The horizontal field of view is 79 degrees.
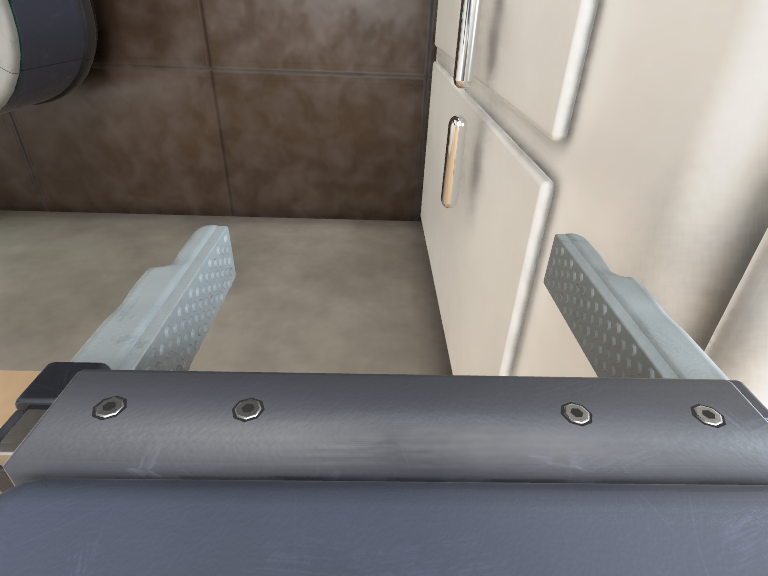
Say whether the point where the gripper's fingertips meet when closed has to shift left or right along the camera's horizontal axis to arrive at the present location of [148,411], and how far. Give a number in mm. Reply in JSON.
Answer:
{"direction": "left", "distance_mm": 38}

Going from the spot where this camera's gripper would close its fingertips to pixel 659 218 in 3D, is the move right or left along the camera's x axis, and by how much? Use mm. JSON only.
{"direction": "right", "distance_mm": 90}

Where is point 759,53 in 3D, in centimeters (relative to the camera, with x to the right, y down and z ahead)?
(9.8, -6.1, 12.1)

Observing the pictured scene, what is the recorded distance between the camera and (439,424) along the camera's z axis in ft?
0.227

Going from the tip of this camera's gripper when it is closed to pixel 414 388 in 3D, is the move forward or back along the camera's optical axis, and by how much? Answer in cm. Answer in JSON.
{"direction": "back", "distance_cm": 8.8}

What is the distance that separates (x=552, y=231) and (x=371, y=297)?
1.475ft

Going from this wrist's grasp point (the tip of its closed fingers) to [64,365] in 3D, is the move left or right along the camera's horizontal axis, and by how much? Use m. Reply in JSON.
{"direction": "left", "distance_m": 0.065}

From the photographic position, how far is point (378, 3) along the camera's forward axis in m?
0.728

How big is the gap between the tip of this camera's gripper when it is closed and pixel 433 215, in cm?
52.3

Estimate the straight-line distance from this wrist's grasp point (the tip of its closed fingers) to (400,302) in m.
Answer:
0.513

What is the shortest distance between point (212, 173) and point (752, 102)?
0.870m

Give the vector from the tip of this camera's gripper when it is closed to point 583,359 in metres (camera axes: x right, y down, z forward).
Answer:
(0.088, 0.044, 0.047)

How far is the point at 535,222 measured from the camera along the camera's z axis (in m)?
0.256

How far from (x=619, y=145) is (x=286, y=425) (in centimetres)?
17.5

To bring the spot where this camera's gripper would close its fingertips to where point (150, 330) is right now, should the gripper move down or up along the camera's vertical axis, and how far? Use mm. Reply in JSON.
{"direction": "down", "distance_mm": 22}

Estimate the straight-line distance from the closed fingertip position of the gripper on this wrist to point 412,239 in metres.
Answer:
0.696

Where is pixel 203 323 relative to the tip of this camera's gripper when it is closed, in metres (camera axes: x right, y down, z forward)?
(-0.055, 0.022, -0.028)

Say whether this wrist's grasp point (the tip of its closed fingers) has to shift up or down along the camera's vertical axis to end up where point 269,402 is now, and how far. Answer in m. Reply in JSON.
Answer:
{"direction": "down", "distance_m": 0.029}

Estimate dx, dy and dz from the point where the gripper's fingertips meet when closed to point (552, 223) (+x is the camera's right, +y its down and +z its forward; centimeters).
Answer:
(8.8, -2.3, 8.6)

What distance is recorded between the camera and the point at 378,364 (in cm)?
55.8
